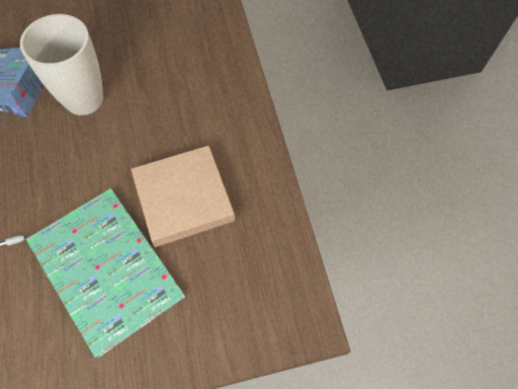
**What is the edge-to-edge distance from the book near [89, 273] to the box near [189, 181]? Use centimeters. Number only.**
0.5

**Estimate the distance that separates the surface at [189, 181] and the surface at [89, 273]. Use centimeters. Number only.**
18.8

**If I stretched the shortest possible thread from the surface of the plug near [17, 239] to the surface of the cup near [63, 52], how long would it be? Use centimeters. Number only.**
21.0

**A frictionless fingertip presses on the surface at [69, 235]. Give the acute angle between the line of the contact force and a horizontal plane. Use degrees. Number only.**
90

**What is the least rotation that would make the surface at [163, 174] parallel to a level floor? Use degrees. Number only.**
0

